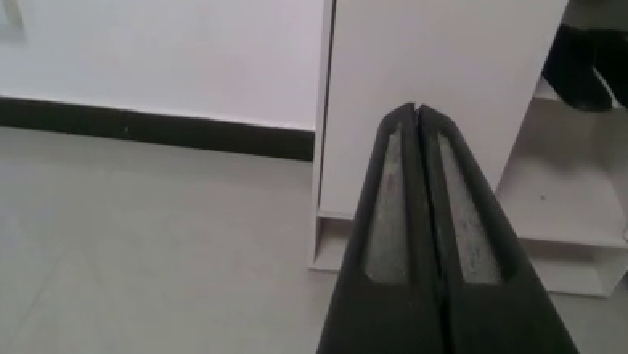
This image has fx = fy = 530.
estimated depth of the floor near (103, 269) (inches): 31
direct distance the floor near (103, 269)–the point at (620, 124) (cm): 79
